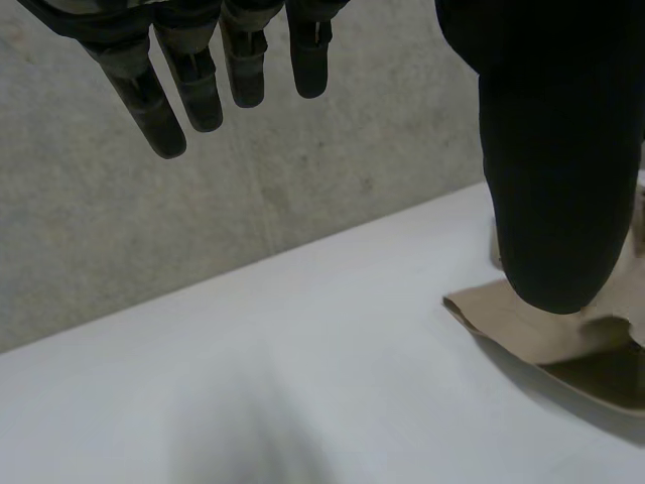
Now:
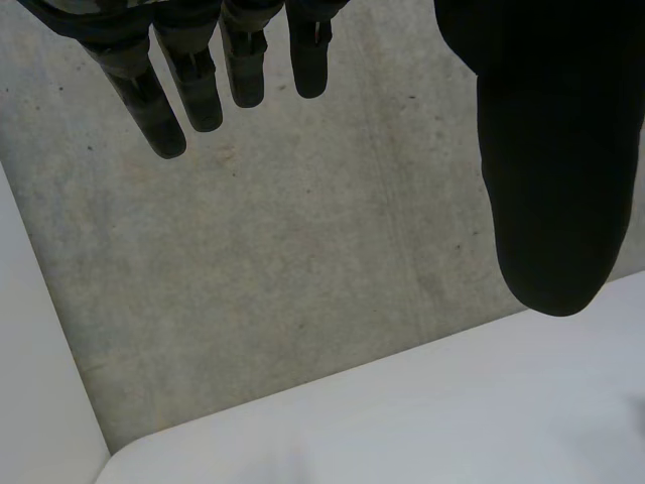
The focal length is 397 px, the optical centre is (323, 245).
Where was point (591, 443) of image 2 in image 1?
[391, 323]
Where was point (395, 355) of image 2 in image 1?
[241, 269]
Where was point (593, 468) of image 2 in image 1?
[386, 342]
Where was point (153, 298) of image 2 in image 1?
out of view
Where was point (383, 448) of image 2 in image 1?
[206, 351]
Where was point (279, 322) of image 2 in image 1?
[106, 238]
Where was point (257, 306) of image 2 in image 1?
[77, 220]
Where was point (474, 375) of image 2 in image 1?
[308, 279]
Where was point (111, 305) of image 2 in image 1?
out of view
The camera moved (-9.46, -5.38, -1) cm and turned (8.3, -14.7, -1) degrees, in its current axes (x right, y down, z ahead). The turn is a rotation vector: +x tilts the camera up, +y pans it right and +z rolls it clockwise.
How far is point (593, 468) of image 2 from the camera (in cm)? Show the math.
In image 1: (386, 342)
Lens distortion: small
Corrected for the turn = (386, 342) rotated by (-8.3, 14.7, 1) degrees = (501, 419)
Parallax in x = 501 − 593 = -92 px
Pixels from centre = 501 − 323 = 178 px
Depth = (focal length × move right − pixels from centre × move ahead) / parallax = (397 × (-9.46) − 178 × (-1)) / (-92) = (-3755.62 − (-178)) / (-92) = -3577.62 / (-92) = 38.9 cm
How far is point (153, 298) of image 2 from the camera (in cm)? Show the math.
In image 1: out of view, so can't triangulate
Depth ≈ 63.9 cm
